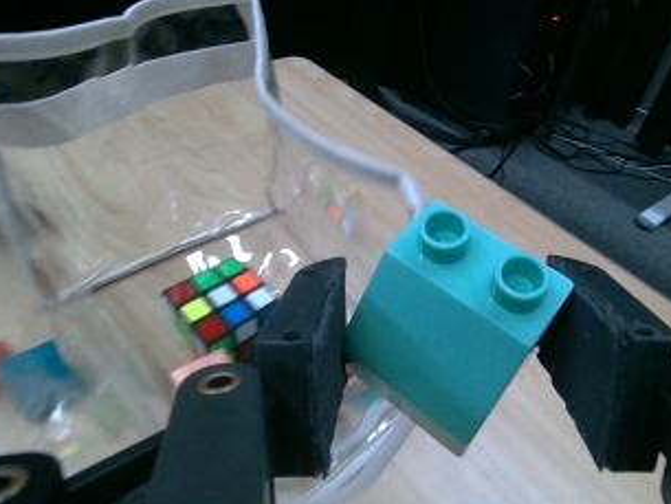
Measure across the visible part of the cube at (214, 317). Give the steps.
Actual size ≈ 6.1 cm
Opposite edges: (183, 333), (272, 289)
Size in the image = √((272 − 183)² + (333 − 289)²) = 99 px
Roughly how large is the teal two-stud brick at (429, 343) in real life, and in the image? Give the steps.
Actual size ≈ 3.4 cm
Opposite edges: (392, 400), (499, 239)
Size in the image = √((499 − 392)² + (400 − 239)²) = 193 px
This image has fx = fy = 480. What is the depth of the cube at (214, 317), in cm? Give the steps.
Distance = focal length × actual size / size in the image = 480 × 6.1 / 99 = 29.6 cm
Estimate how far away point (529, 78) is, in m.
1.80
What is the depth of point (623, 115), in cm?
211.2
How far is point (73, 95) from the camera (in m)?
0.26
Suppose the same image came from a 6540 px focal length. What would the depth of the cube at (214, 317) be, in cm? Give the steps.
Distance = focal length × actual size / size in the image = 6540 × 6.1 / 99 = 403.0 cm
